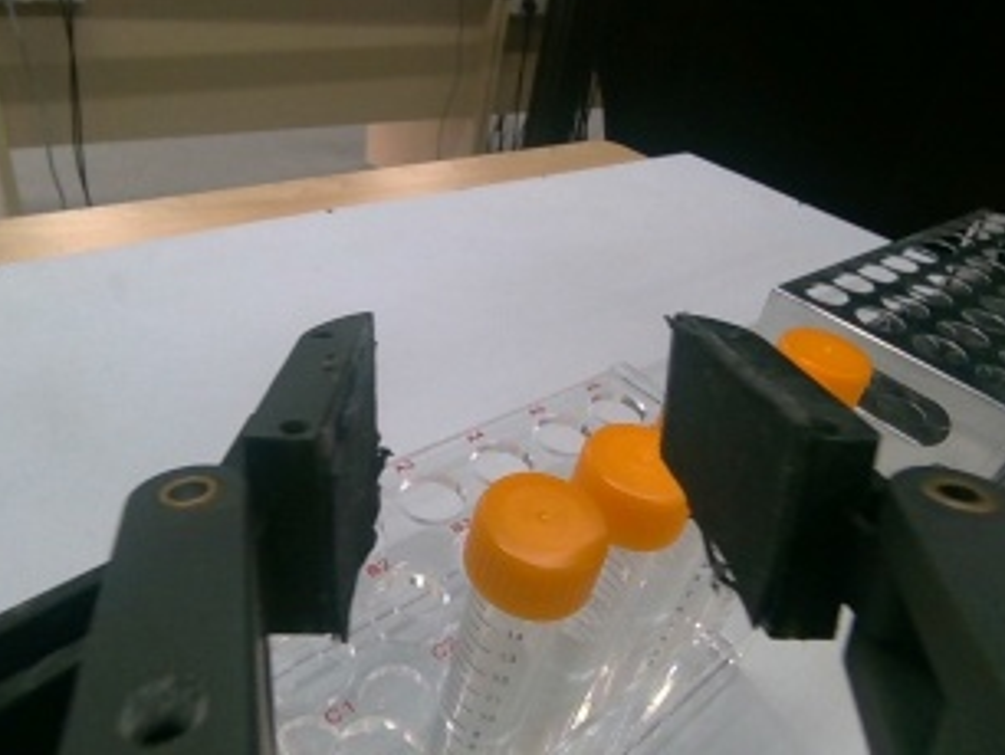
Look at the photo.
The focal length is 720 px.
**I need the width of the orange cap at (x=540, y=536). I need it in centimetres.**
2.0

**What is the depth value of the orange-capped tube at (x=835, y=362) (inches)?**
6.2

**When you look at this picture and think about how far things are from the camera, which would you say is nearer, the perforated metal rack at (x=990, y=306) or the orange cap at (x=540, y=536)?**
orange cap

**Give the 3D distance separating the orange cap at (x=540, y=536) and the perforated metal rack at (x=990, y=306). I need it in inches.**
12.1

